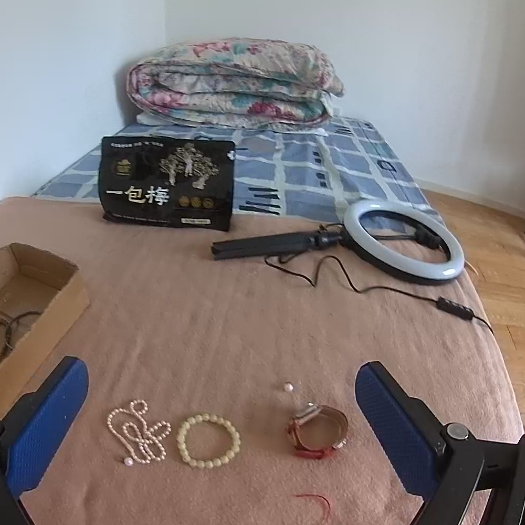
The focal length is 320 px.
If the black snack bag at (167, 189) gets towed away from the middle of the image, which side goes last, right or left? right
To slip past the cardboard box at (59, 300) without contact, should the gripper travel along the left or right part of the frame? right
